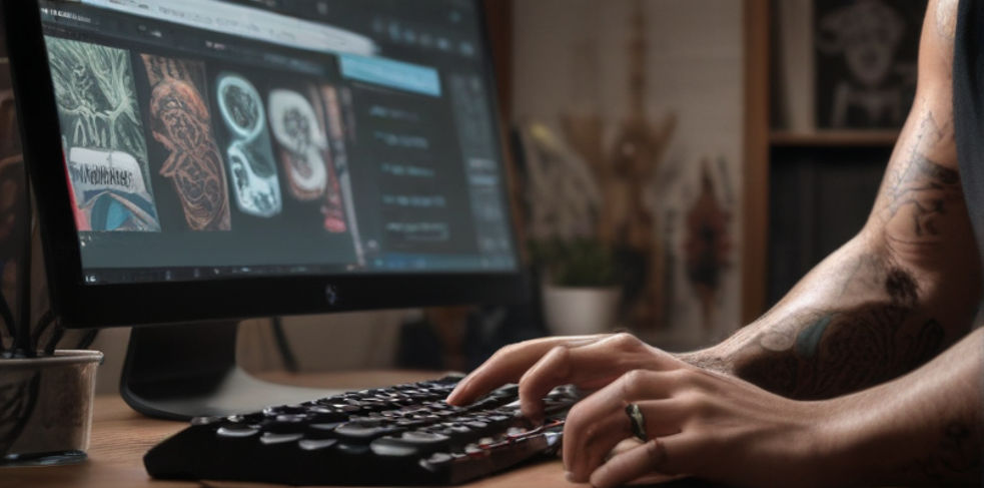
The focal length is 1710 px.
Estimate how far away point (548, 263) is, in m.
3.026
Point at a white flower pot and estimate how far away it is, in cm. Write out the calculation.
Pixel: (580, 310)
Endpoints: (544, 310), (618, 308)
Size in the image = sqrt((618 - 544)^2 + (310 - 308)^2) = 74 px
True size ≈ 12.6 cm
Depth = focal length * true size / size in the image = 1710 * 12.6 / 74 = 291.2 cm
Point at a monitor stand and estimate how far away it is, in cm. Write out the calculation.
Pixel: (196, 374)
Endpoints: (126, 362), (338, 392)
Size in the image = sqrt((338 - 126)^2 + (392 - 362)^2) = 214 px
True size ≈ 18.7 cm
Depth = focal length * true size / size in the image = 1710 * 18.7 / 214 = 149.4 cm
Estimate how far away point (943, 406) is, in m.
1.151
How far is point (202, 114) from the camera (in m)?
1.428
